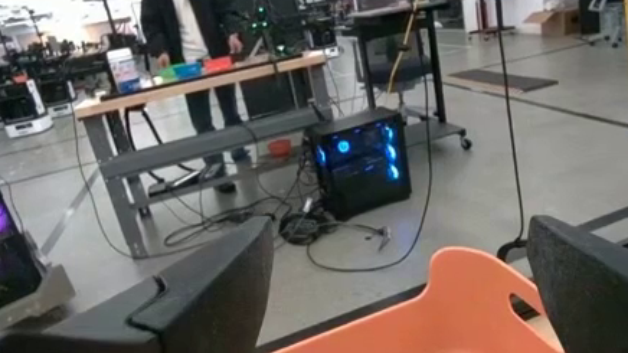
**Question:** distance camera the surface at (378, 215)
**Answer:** 216.0 centimeters

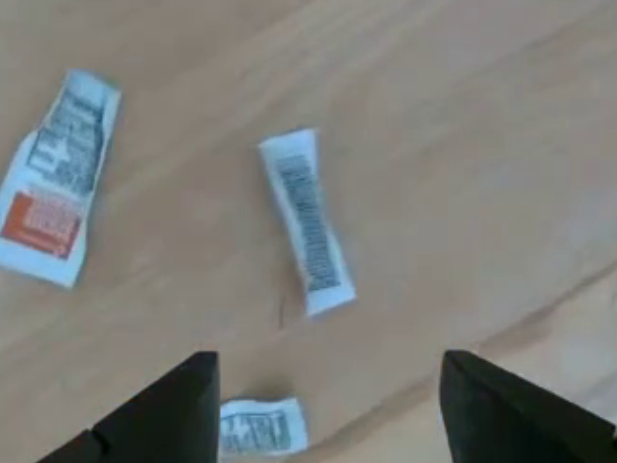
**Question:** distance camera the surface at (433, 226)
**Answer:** 21.5 centimeters

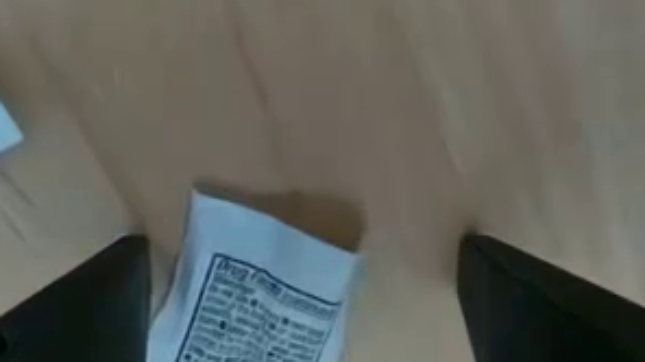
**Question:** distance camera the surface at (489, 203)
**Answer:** 10.8 centimeters

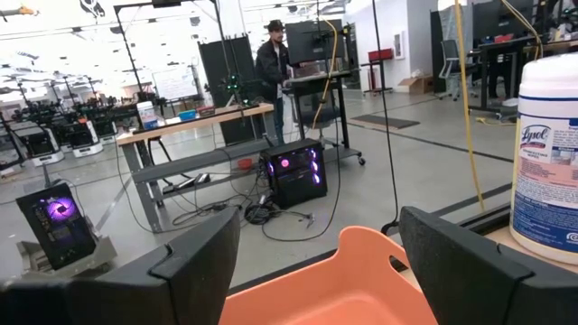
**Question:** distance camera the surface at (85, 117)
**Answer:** 412.9 centimeters

